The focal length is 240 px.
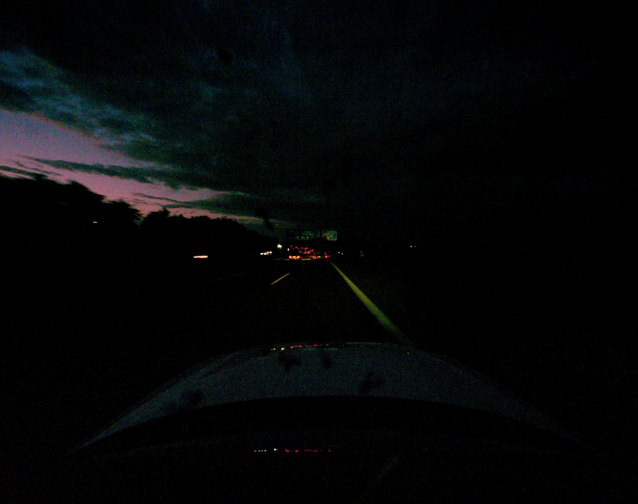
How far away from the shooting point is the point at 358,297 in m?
7.94

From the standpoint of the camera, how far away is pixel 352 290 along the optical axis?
9547 mm

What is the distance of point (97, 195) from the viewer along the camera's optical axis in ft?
121

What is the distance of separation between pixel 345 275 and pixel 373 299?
7620 millimetres

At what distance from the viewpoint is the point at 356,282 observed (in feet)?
38.7

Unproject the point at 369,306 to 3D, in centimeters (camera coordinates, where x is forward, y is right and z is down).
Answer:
(662, 129, 153)

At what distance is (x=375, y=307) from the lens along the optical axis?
6.48 metres

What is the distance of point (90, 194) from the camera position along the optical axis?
118ft

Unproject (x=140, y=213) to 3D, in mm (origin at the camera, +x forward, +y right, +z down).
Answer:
(44352, -33986, -6793)

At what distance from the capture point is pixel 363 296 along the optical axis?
8138 millimetres

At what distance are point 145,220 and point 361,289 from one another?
212 feet

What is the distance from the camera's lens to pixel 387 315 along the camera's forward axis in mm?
5697

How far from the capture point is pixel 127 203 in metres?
43.1

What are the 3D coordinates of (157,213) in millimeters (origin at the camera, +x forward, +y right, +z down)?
(57794, -40217, -8878)
